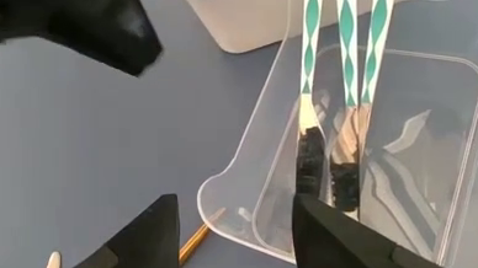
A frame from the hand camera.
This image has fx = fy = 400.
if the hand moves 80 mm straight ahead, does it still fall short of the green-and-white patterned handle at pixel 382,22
yep

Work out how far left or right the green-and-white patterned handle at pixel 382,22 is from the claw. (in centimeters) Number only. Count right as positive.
+10.1

